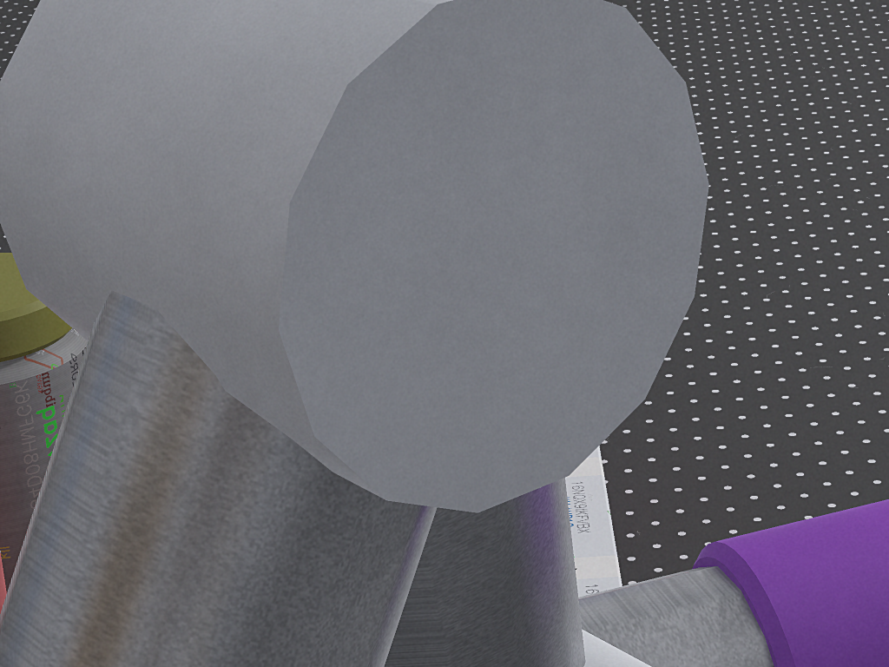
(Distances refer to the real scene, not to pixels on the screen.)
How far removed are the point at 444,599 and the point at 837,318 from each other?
0.596 m

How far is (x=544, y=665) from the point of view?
0.484 meters

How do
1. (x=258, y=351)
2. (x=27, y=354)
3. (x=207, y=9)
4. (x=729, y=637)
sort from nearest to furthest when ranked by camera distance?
(x=258, y=351) < (x=207, y=9) < (x=729, y=637) < (x=27, y=354)

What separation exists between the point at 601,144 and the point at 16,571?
0.119 metres

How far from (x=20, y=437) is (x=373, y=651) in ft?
1.101

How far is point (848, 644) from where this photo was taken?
21.62 inches

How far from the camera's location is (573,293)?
0.368 meters

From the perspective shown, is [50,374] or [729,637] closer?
[729,637]

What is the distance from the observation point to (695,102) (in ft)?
4.333

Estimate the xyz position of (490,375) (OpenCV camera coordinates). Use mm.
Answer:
(7, 6, 362)

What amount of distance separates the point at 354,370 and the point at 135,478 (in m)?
0.044

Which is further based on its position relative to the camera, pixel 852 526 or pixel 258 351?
pixel 852 526

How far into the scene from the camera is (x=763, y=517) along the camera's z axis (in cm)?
84.0

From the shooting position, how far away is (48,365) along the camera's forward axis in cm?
70.1

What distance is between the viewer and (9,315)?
69.1 centimetres

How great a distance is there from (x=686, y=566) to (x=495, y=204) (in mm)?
472

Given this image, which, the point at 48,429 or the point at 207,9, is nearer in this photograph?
the point at 207,9

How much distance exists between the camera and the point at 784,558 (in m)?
0.564

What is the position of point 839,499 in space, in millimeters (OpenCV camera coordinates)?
(140, 59, 849)

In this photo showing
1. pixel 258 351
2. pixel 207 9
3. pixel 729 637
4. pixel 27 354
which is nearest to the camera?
pixel 258 351

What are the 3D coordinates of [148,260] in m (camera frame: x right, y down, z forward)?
(-0.045, -0.011, 0.362)

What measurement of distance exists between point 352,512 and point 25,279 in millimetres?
79

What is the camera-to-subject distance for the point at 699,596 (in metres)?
0.561
